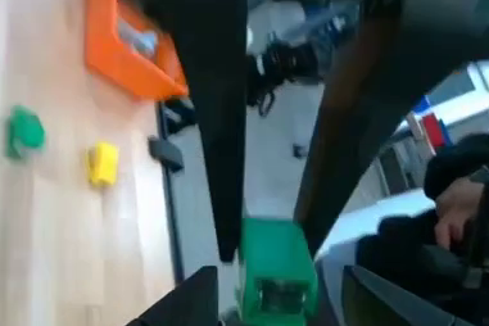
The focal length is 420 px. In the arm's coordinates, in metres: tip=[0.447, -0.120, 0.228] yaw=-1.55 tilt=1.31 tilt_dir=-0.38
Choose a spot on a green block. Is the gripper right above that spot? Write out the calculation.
Green block: pixel (277, 293)
Going straight down, the gripper lands at: (278, 279)
Gap right in the picture ≈ -0.007 m
Gap up in the picture ≈ -0.009 m
Picture right, in the arm's axes = (cos(yaw), sin(yaw)) = (cos(-1.55), sin(-1.55)) = (0.021, -1.000)
Picture up, in the arm's axes = (-sin(yaw), cos(yaw)) = (1.000, 0.021)
Move = gap right * picture right + gap up * picture up = -0.007 * (0.021, -1.000) + (-0.009) * (1.000, 0.021) = (-0.009, 0.007) m
Target = tip + move = (0.447, -0.120) + (-0.009, 0.007) = (0.438, -0.113) m
Length of the move = sqrt((-0.009)^2 + 0.007^2) = 0.011 m
Lined up (within 0.02 m)? 0.011 < 0.02, so yes
